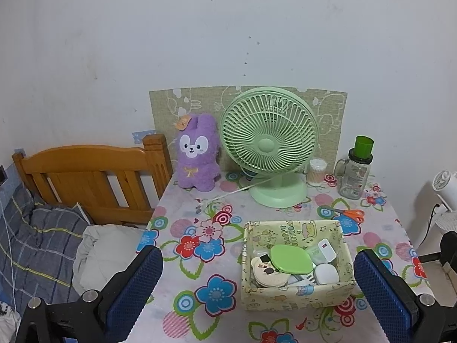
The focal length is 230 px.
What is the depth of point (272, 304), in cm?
36.8
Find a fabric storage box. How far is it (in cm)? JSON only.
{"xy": [292, 233], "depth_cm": 46.7}
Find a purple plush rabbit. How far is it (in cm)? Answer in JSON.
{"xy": [198, 143], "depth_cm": 63.5}
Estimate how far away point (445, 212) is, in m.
0.671
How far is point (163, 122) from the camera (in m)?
0.677
